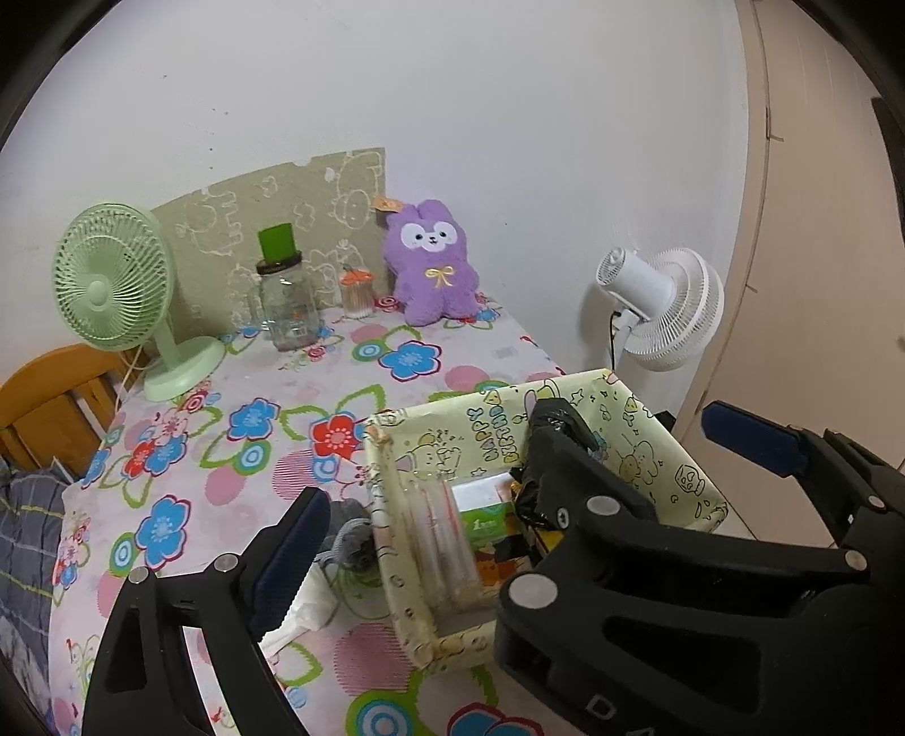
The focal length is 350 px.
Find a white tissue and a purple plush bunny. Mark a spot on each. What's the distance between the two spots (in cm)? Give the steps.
White tissue: pixel (309, 615), depth ≈ 18.6 cm
Purple plush bunny: pixel (433, 264), depth ≈ 50.2 cm
Gap in the image plane ≈ 35.4 cm
Depth gap = 50.2 - 18.6 = 31.6 cm
Total distance = √(gap in the image plane² + depth gap²) = √(35.4² + 31.6²) = 47.5 cm
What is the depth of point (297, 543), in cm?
8.5
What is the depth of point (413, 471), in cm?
25.5
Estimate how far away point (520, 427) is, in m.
0.262
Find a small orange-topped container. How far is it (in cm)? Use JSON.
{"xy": [358, 295], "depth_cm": 53.8}
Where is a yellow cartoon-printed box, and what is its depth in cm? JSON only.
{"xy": [453, 436], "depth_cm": 24.6}
